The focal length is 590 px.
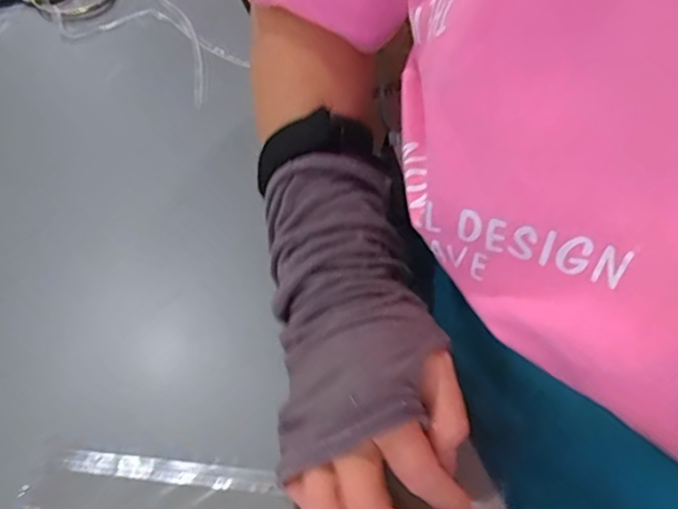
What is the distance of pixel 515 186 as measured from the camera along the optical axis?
248 millimetres

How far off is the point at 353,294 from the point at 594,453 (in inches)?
6.61

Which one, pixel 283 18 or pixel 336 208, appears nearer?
pixel 336 208

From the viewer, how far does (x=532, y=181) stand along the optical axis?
0.243 meters

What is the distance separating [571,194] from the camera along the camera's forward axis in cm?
23.4

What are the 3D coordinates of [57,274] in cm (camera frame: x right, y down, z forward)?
(-36.5, 2.8, 74.6)

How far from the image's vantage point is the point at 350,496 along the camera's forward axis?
0.266 metres

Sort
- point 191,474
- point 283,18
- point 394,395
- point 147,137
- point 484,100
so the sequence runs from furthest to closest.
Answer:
point 147,137, point 283,18, point 191,474, point 394,395, point 484,100

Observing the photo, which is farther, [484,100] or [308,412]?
[308,412]

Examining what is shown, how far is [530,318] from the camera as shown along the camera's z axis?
0.272 m

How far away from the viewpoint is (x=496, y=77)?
0.767 feet

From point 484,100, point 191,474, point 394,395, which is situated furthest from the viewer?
point 191,474

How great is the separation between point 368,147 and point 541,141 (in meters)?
0.144

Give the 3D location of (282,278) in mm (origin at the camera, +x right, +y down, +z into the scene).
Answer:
(-33, 15, 342)

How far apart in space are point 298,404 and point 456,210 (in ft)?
0.403

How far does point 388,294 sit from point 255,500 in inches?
26.56

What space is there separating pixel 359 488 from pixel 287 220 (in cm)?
15.4

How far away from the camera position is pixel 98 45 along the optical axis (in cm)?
58.8

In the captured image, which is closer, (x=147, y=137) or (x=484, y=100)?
(x=484, y=100)

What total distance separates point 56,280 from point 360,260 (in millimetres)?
572

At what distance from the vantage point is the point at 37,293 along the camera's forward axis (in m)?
0.733

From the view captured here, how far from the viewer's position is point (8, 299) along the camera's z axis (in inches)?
27.80

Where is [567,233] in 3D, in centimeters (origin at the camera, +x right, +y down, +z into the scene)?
(9.2, -0.7, 24.4)
